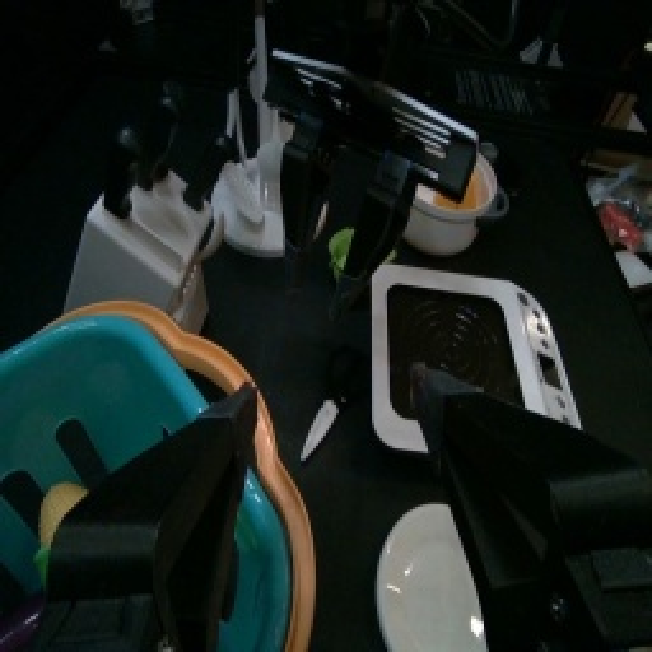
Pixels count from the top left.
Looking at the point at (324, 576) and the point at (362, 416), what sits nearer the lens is the point at (324, 576).
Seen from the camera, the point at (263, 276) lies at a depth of 0.46 m.
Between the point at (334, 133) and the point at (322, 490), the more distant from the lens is the point at (322, 490).
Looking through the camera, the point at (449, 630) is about 0.29 m away.
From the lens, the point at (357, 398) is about 0.39 m away.
